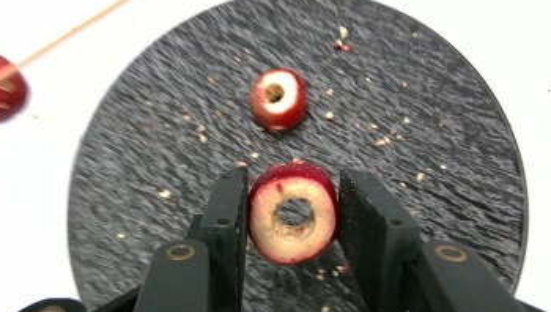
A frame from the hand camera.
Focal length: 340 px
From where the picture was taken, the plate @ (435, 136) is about 160 millimeters away.
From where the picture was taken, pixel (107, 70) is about 220 millimeters away.
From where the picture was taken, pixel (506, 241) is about 136 millimeters away.
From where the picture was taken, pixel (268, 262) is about 160 millimeters away.
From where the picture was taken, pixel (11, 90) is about 146 millimeters away.
